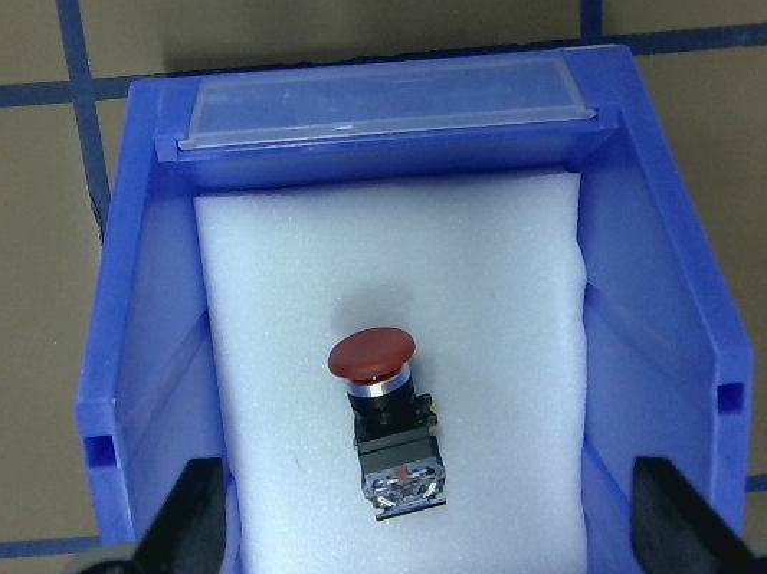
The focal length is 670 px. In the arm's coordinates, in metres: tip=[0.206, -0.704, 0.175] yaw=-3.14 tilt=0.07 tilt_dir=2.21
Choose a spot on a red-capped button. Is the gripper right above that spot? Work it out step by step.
Red-capped button: pixel (373, 354)
Spot straight below the gripper: (398, 304)
Gap right in the picture ~ -0.013 m
Gap up in the picture ~ -0.013 m
Picture right, in the arm's axes = (cos(yaw), sin(yaw)) = (cos(-3.14), sin(-3.14)) = (-1.000, -0.002)
Picture up, in the arm's axes = (-sin(yaw), cos(yaw)) = (0.002, -1.000)
Move = gap right * picture right + gap up * picture up = -0.013 * (-1.000, -0.002) + (-0.013) * (0.002, -1.000) = (0.013, 0.013) m
Target = tip + move = (0.206, -0.704) + (0.013, 0.013) = (0.219, -0.691) m
Length of the move = sqrt(0.013**2 + 0.013**2) = 0.018 m
Lined up (within 0.02 m)? 0.018 < 0.02, so yes
